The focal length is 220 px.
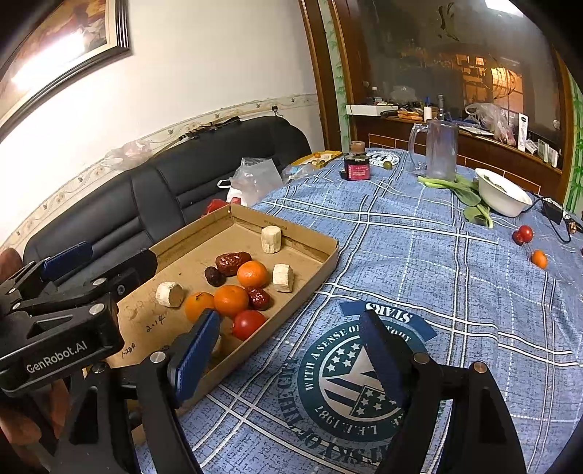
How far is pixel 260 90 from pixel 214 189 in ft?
2.623

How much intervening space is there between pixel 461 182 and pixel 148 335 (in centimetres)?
62.8

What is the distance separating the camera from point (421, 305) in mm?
201

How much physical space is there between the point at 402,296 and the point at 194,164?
107.0 centimetres

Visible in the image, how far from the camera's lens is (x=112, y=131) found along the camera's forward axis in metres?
0.781

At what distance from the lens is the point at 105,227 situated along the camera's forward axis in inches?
30.51

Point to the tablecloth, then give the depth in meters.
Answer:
(419, 255), 0.258 meters

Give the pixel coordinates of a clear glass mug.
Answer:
[439, 152]

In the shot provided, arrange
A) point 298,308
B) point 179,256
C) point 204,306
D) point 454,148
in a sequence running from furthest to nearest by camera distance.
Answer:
point 454,148 > point 179,256 > point 298,308 > point 204,306

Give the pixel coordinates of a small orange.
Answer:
(539, 258)

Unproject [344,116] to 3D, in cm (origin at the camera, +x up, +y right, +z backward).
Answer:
(92.8, 38.8, -130.2)

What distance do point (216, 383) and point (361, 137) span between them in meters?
1.365

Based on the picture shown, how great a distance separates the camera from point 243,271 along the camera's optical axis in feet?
0.787

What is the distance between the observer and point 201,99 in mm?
1021

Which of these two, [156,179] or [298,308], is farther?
[156,179]

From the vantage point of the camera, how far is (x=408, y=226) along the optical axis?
0.295 metres

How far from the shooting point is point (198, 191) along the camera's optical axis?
99.6 cm

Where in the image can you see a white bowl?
(502, 191)

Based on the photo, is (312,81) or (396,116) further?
(312,81)

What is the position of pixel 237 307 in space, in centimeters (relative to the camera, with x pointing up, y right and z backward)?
(-5.2, -4.8, -20.1)

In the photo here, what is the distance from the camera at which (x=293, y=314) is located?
0.732 ft

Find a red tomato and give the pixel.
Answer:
[526,233]

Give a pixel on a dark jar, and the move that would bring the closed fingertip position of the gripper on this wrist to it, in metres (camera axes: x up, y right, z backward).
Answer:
[357,162], offset (0.227, 0.147, -0.306)
